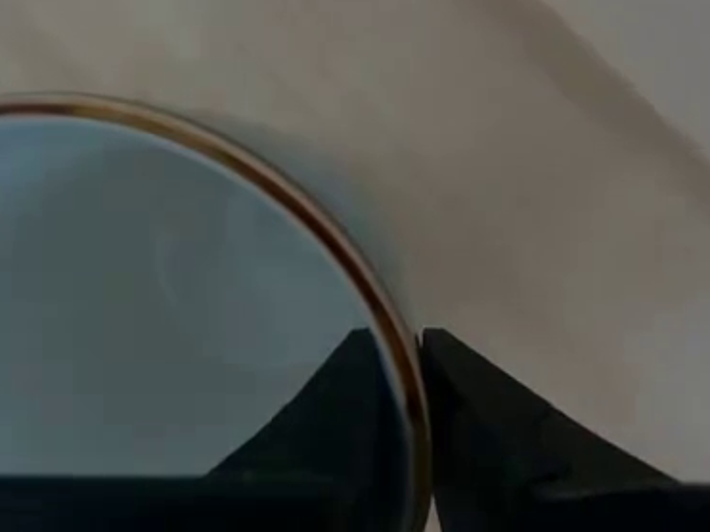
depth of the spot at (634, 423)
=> Roughly 0.194 m
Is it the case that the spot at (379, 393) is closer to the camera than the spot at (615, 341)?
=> Yes
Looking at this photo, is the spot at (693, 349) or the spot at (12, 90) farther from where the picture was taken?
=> The spot at (12, 90)
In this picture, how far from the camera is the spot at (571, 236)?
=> Roughly 0.192 m
